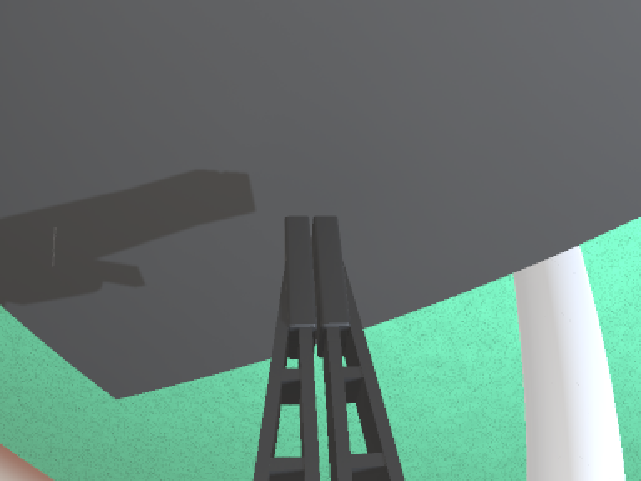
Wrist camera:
The point at <458, 376> and the point at <403, 7> differ in depth, and the closer of them is the point at <403, 7>.
The point at <119, 351> and the point at <326, 182> differ in depth, and the closer of them is the point at <326, 182>.
The point at <104, 74> and the point at <481, 318> differ in depth, and the closer of them is the point at <104, 74>.
The distance between the lens and the point at <341, 2> is 13.0 centimetres.
